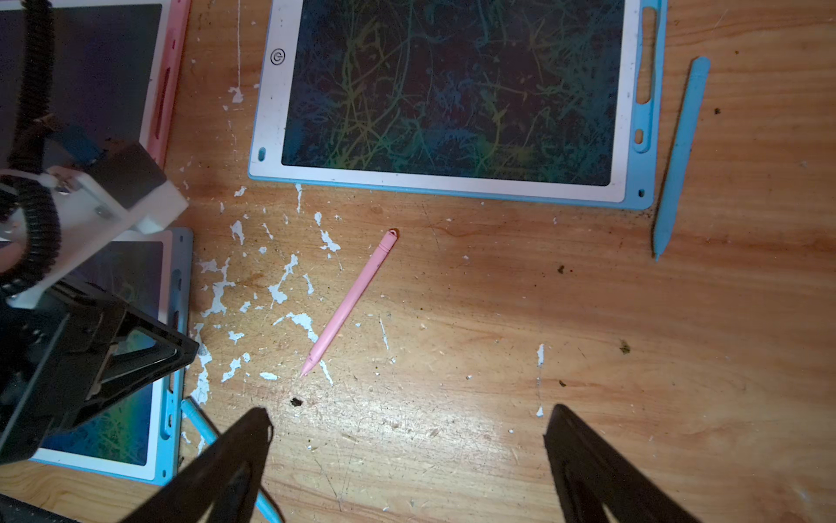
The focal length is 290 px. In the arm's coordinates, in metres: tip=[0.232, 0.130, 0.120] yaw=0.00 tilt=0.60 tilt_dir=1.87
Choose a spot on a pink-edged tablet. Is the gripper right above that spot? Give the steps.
Pink-edged tablet: at (117, 39)
Going straight down, the gripper lands at: (442, 354)
Error right in the picture ≈ -0.300 m
Error up in the picture ≈ 0.254 m
Picture right, in the arm's axes = (cos(yaw), sin(yaw)) = (cos(0.00), sin(0.00)) = (1.000, 0.000)
Picture up, in the arm's axes = (-sin(yaw), cos(yaw)) = (0.000, 1.000)
Move = error right × picture right + error up × picture up = -0.300 × (1.000, 0.000) + 0.254 × (0.000, 1.000) = (-0.300, 0.254) m
Target = tip + move = (0.232, 0.130) + (-0.300, 0.254) = (-0.068, 0.384) m
Length of the move = √((-0.300)² + 0.254²) = 0.393 m
Lined up (within 0.02 m)? 0.393 ≥ 0.02, so no
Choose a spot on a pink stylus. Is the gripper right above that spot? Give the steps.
Pink stylus: at (390, 236)
Going straight down, the gripper lands at: (442, 354)
Error right in the picture ≈ -0.036 m
Error up in the picture ≈ 0.076 m
Picture right, in the arm's axes = (cos(yaw), sin(yaw)) = (cos(0.00), sin(0.00)) = (1.000, 0.000)
Picture up, in the arm's axes = (-sin(yaw), cos(yaw)) = (0.000, 1.000)
Move = error right × picture right + error up × picture up = -0.036 × (1.000, 0.000) + 0.076 × (0.000, 1.000) = (-0.036, 0.076) m
Target = tip + move = (0.232, 0.130) + (-0.036, 0.076) = (0.196, 0.206) m
Length of the move = √((-0.036)² + 0.076²) = 0.084 m
Lined up (within 0.02 m)? 0.084 ≥ 0.02, so no
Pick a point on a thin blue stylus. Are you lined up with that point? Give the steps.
Thin blue stylus: at (193, 412)
Going straight down, the gripper lands at: (442, 354)
Error right in the picture ≈ -0.194 m
Error up in the picture ≈ -0.050 m
Picture right, in the arm's axes = (cos(yaw), sin(yaw)) = (cos(0.00), sin(0.00)) = (1.000, 0.000)
Picture up, in the arm's axes = (-sin(yaw), cos(yaw)) = (0.000, 1.000)
Move = error right × picture right + error up × picture up = -0.194 × (1.000, 0.000) + (-0.050) × (0.000, 1.000) = (-0.194, -0.050) m
Target = tip + move = (0.232, 0.130) + (-0.194, -0.050) = (0.038, 0.080) m
Length of the move = √((-0.194)² + (-0.050)²) = 0.200 m
Lined up (within 0.02 m)? 0.200 ≥ 0.02, so no
